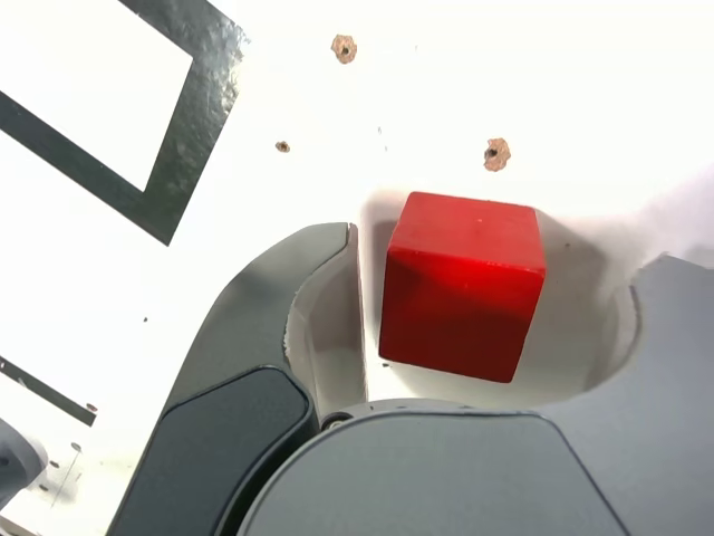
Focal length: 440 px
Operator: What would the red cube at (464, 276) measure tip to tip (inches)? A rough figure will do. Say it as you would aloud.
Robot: two inches
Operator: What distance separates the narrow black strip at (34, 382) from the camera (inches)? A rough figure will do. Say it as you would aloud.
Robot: eleven inches
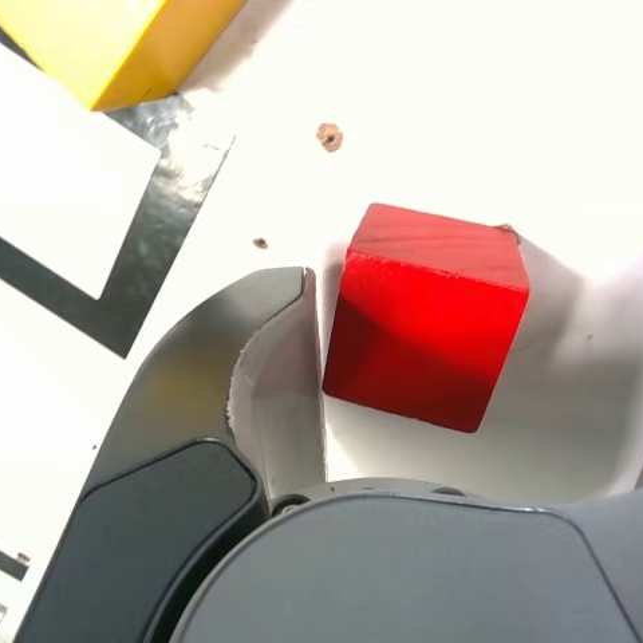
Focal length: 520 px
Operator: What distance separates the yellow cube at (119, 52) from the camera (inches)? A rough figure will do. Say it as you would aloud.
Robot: four inches
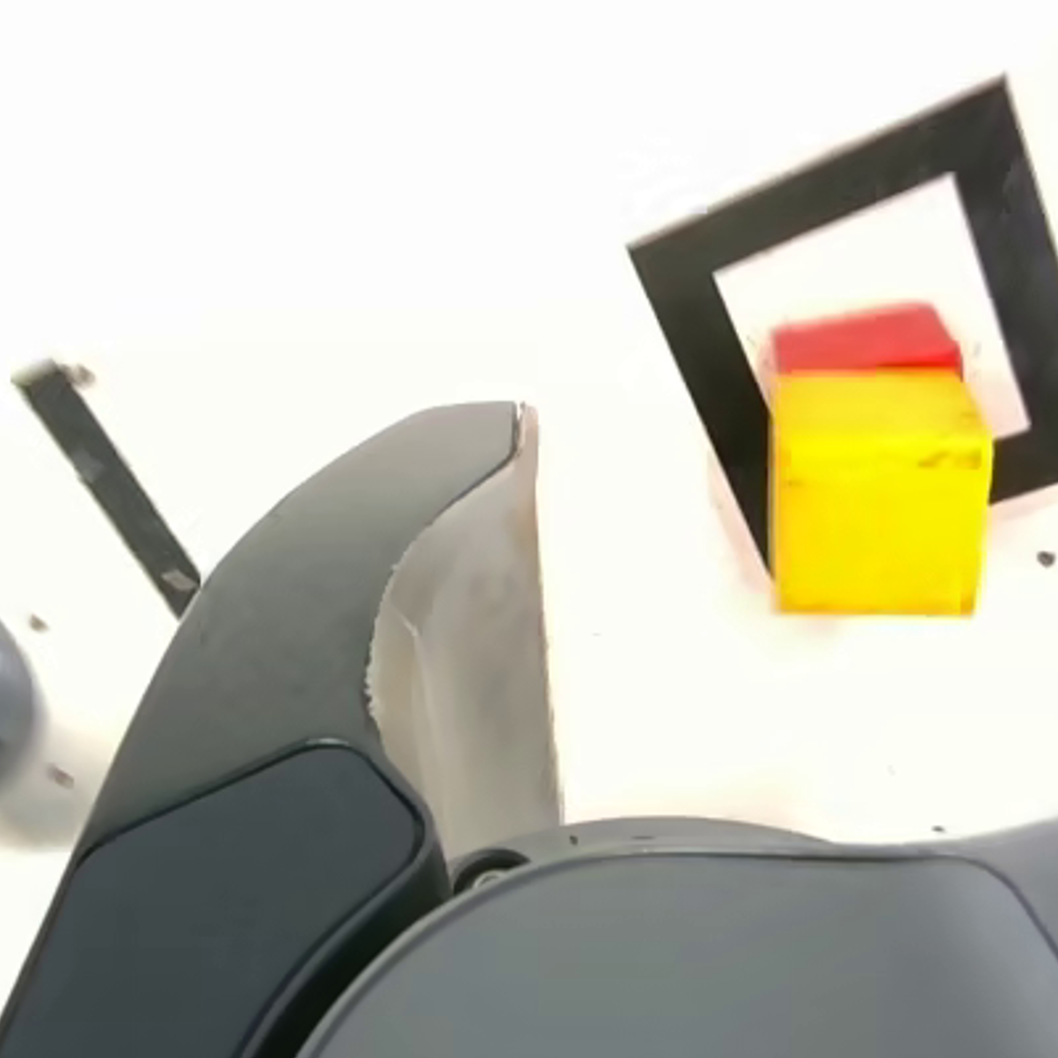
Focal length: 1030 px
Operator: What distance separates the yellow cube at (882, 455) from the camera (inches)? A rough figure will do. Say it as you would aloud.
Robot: eight inches
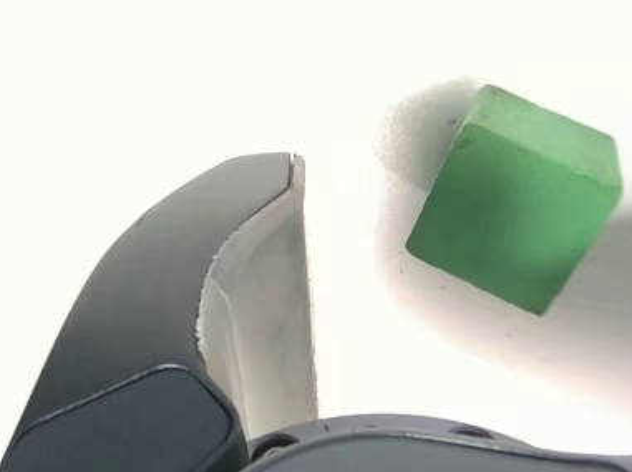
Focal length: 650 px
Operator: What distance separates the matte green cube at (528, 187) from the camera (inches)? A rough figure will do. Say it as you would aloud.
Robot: six inches
